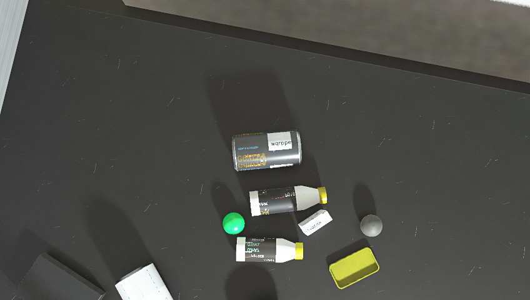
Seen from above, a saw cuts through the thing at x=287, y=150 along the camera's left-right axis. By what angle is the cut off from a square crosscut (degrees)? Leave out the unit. 81
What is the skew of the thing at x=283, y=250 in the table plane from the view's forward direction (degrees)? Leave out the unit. 88
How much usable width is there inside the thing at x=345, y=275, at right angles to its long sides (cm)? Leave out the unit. 4.4
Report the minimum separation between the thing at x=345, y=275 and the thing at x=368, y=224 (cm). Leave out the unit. 2.2
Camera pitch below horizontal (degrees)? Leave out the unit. 84
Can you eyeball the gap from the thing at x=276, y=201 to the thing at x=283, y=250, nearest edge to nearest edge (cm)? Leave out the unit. 3.9
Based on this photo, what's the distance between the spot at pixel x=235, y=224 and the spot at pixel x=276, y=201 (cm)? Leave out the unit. 8.4
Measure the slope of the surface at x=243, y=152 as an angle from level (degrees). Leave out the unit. 8
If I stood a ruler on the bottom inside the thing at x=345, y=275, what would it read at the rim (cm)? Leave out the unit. 0.8
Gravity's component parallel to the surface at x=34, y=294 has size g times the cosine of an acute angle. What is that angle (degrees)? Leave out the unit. 90
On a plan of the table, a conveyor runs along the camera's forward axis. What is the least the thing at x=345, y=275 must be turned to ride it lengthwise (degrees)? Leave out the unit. 60
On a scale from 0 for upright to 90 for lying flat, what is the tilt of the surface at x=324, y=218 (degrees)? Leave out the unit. 90
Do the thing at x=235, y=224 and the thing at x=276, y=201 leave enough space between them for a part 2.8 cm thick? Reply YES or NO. NO
